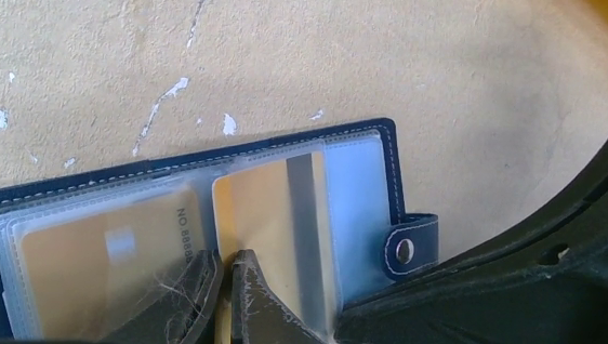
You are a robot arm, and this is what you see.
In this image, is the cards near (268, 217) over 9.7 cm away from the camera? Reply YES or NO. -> YES
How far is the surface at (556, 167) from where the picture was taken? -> roughly 26.8 cm
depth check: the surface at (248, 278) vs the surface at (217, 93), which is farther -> the surface at (217, 93)
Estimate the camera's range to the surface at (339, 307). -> roughly 18.2 cm
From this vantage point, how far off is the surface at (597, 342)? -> roughly 13.6 cm
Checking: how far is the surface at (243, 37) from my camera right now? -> roughly 16.0 cm
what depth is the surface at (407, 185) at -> roughly 20.7 cm
